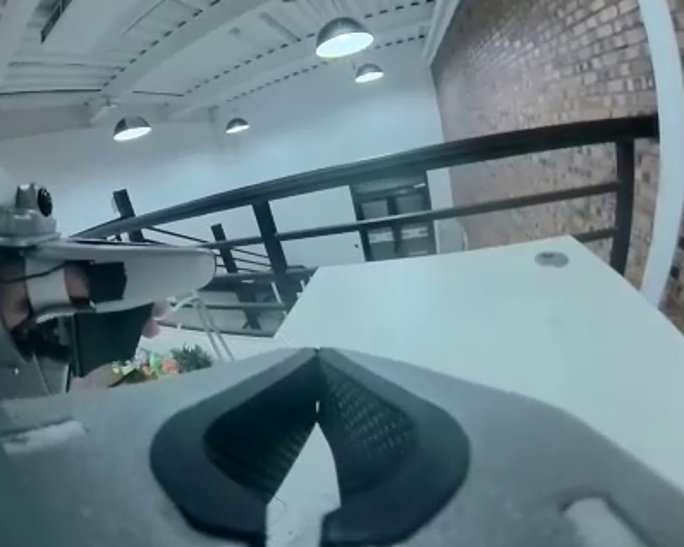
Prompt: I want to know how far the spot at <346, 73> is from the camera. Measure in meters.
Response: Around 4.77 m

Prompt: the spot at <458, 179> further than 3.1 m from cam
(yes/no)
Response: Yes

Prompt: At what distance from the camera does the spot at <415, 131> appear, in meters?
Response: Around 5.26 m

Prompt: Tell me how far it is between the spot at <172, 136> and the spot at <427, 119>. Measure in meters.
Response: Around 5.83 m

